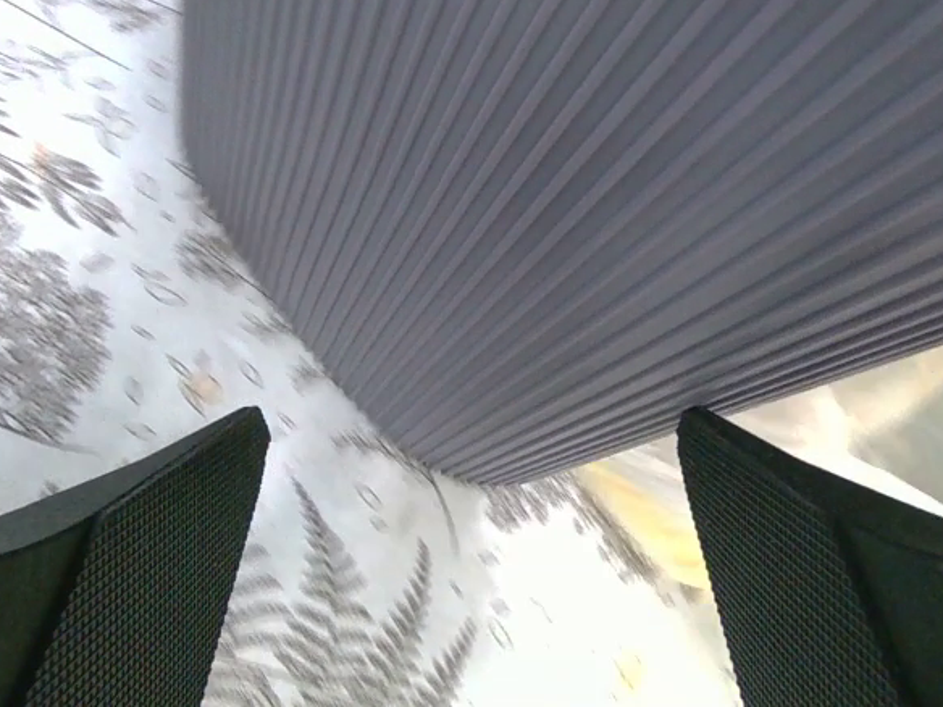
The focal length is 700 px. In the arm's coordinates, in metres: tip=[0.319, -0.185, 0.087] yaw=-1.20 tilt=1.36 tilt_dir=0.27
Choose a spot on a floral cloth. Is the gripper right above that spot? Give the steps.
Floral cloth: pixel (39, 323)
Where the gripper would land: (360, 491)
Gap right in the picture ≈ -0.096 m
Gap up in the picture ≈ 0.037 m
Picture right, in the arm's axes = (cos(yaw), sin(yaw)) = (cos(-1.20), sin(-1.20)) = (0.362, -0.932)
Picture up, in the arm's axes = (-sin(yaw), cos(yaw)) = (0.932, 0.362)
Move = gap right × picture right + gap up × picture up = -0.096 × (0.362, -0.932) + 0.037 × (0.932, 0.362) = (0.000, 0.103) m
New position = tip + move = (0.319, -0.185) + (0.000, 0.103) = (0.319, -0.082) m
Distance to move = √(0.000² + 0.103²) = 0.103 m
Lined up (within 0.02 m)? 0.103 ≥ 0.02, so no
